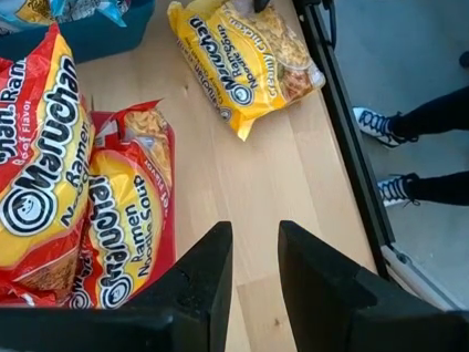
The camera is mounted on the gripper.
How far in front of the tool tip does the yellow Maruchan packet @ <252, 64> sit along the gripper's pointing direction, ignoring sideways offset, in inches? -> 9.8
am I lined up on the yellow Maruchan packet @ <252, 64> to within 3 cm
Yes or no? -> No
